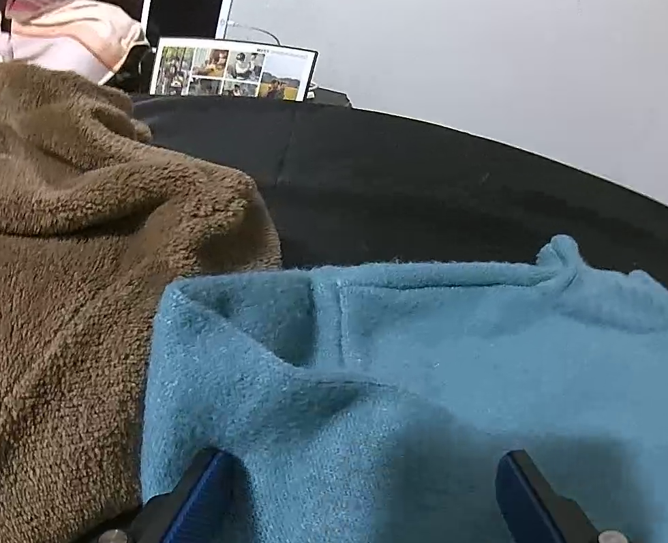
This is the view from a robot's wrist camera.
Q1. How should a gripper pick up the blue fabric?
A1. Pinch a raised fold or edge gently and lift slowly so it doesn't stretch or snag.

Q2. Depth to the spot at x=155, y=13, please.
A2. about 26.4 inches

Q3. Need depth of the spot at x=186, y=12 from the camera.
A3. about 25.8 inches

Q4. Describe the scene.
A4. A blue fabric item lies in front of the gripper, with a fuzzy brown fabric to its left. Behind them is a black surface, and a panel showing several pictures stands near a plain pale wall.

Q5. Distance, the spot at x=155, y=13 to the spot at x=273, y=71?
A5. about 13.2 inches

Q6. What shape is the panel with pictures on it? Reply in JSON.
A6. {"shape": "rectangular"}

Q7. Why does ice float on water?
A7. Ice is less dense than liquid water because its molecules are spaced farther apart when frozen.

